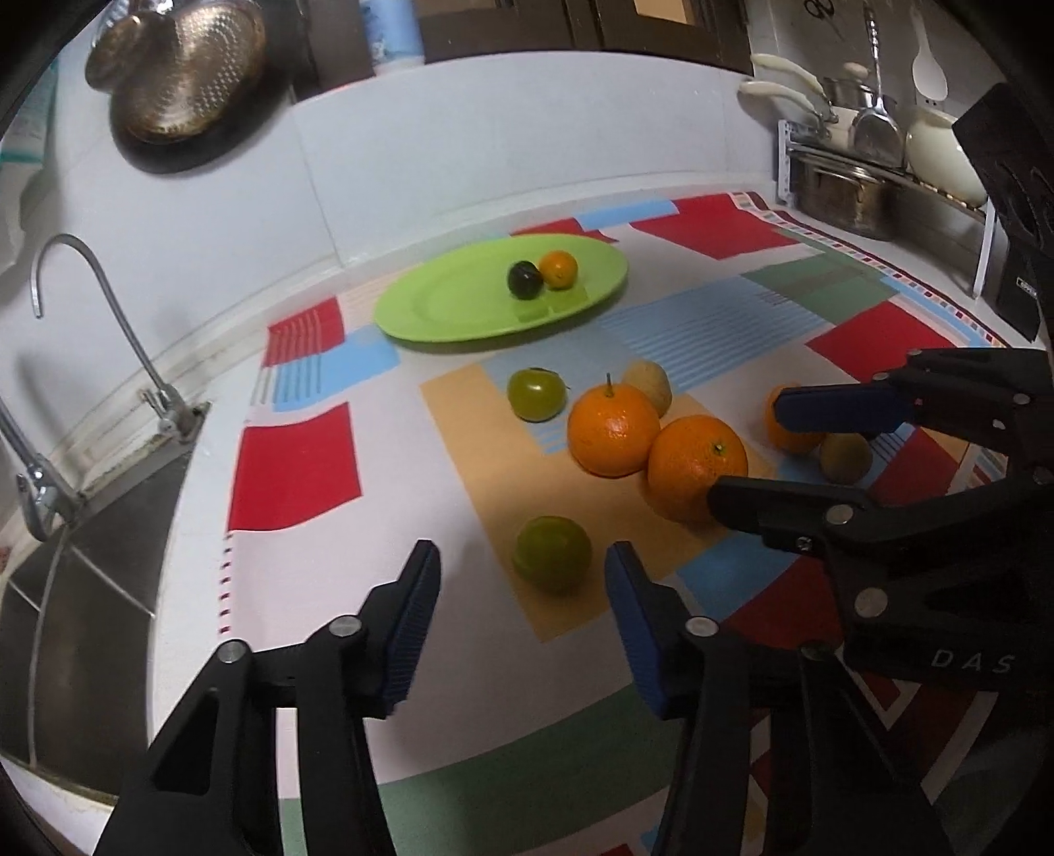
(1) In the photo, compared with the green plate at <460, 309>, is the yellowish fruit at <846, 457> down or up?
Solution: Down.
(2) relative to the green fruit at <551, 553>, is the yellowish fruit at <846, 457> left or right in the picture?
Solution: Right.
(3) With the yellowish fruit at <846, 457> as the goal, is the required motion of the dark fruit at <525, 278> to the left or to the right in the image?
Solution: Right.
